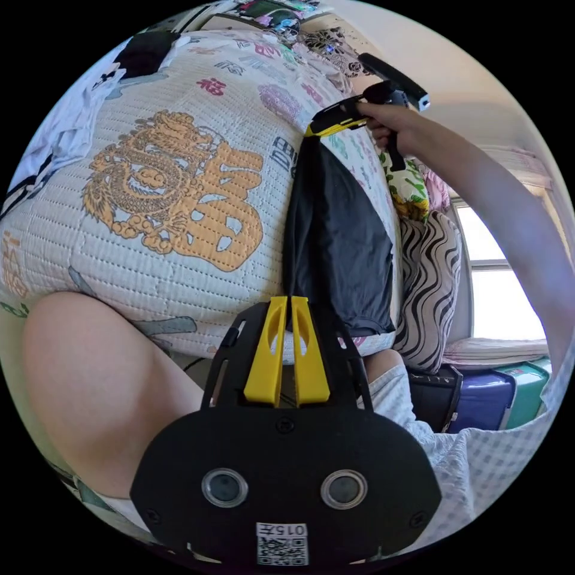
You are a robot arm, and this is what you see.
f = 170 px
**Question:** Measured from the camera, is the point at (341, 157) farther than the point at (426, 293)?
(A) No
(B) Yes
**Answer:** A

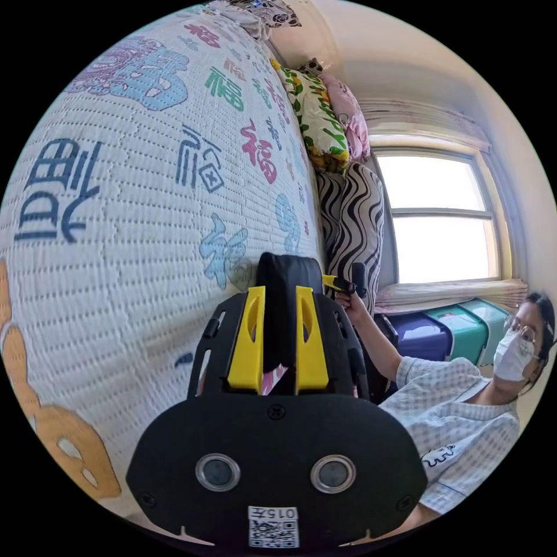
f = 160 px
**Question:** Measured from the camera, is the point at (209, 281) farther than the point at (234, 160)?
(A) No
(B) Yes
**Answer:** A

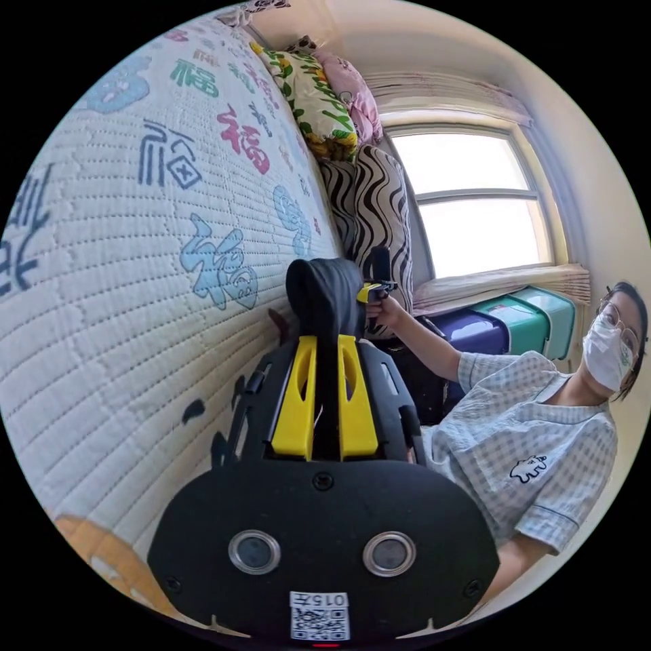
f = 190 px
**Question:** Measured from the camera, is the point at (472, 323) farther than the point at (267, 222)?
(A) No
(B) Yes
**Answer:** B

